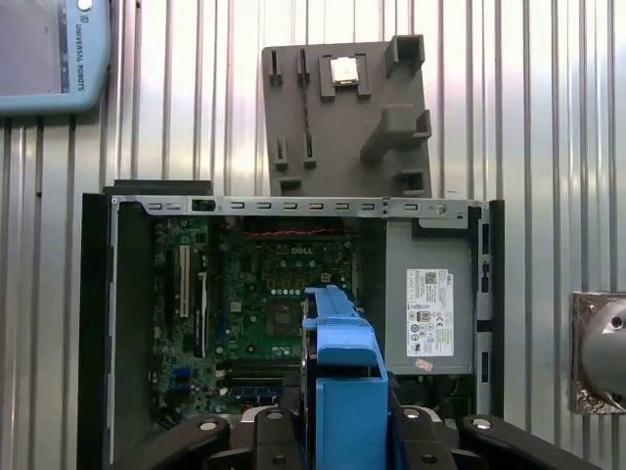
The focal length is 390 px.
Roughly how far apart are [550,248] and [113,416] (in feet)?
1.780

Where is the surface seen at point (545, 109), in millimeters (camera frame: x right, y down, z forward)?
(319, -177, 523)

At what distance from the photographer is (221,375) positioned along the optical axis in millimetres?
458

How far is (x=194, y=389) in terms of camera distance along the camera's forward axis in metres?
0.465

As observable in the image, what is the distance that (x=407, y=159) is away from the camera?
504 millimetres

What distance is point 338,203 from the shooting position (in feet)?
1.082

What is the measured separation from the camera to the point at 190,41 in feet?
1.656

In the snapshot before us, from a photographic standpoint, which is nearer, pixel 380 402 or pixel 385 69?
pixel 380 402

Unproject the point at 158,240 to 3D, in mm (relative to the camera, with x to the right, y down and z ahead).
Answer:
(-187, 1, 477)

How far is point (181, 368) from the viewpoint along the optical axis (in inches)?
18.49

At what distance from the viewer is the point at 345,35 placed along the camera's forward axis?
513mm

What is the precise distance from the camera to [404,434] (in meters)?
0.103

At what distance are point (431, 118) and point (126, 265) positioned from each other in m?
0.411

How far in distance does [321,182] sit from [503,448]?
418 millimetres

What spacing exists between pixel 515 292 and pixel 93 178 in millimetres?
572

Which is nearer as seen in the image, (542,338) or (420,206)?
(420,206)

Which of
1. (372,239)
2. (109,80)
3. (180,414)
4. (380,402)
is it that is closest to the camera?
(380,402)
